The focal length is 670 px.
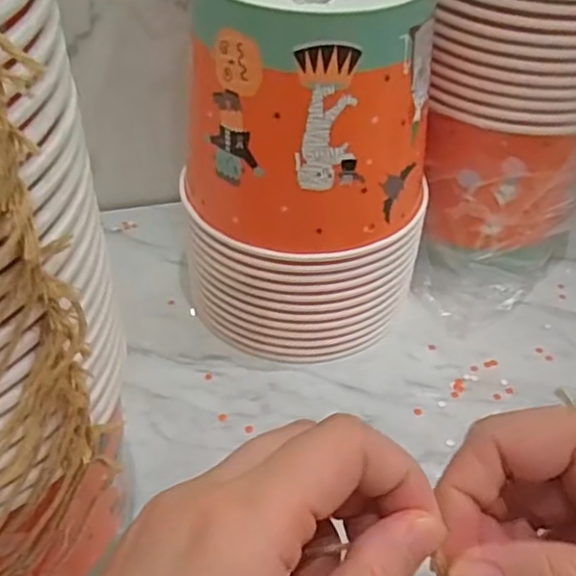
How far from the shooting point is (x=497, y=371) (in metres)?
0.46

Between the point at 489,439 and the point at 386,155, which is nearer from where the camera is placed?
the point at 489,439

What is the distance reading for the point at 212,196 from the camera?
41.2cm

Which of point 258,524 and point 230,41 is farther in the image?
point 230,41

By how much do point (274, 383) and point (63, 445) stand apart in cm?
22.5

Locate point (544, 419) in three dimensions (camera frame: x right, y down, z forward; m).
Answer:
(0.078, 0.040, 0.200)

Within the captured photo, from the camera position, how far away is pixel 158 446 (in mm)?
406

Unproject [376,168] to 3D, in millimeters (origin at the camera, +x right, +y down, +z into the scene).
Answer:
(49, -67, 380)

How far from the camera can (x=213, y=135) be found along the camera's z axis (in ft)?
1.26

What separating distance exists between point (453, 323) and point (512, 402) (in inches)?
2.97

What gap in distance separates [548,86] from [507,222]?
9.6 centimetres

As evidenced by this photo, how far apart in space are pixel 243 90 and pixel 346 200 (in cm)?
8.3

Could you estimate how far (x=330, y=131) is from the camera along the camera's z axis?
14.11 inches

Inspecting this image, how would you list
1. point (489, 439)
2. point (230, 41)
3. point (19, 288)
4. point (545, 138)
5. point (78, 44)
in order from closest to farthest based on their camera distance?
point (19, 288) → point (489, 439) → point (230, 41) → point (545, 138) → point (78, 44)

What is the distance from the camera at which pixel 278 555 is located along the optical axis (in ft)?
0.50

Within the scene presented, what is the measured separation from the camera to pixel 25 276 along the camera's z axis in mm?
182

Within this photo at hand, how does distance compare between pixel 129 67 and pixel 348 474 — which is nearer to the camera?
pixel 348 474

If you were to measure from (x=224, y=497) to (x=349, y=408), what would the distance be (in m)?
0.28

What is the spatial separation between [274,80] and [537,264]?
0.27 m

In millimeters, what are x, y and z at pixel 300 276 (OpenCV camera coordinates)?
(8, -7, 420)

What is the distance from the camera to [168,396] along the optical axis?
43.2 centimetres

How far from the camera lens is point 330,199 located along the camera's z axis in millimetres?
382

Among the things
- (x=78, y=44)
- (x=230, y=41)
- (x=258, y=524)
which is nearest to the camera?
(x=258, y=524)
